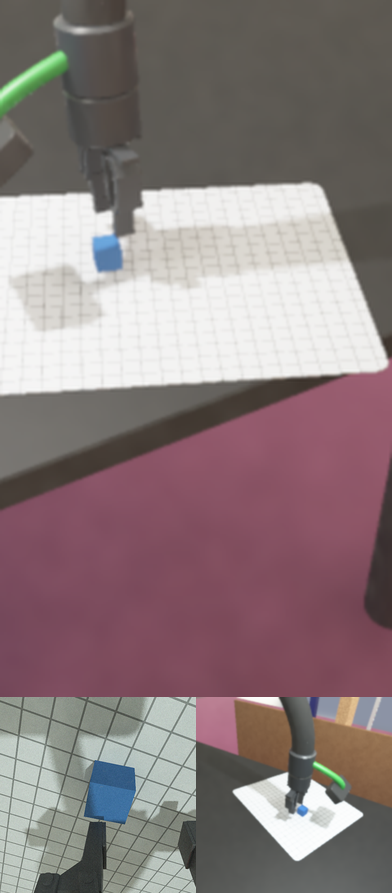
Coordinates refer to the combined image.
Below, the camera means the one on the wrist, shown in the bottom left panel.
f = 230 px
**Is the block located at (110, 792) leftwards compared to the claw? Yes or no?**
Yes

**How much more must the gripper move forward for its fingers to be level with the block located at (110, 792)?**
Roughly 0.006 m.

